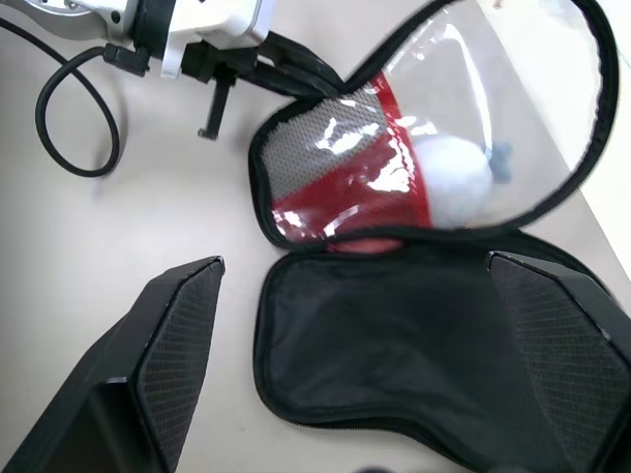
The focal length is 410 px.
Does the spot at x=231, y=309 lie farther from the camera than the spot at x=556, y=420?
yes
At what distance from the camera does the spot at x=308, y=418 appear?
25.1 cm
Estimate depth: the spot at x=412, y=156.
29.4 cm
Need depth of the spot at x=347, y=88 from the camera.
28.8 cm
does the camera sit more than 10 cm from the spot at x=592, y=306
no
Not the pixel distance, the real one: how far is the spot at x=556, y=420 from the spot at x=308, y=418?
19.7 cm
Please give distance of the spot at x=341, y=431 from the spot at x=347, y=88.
23.0 cm
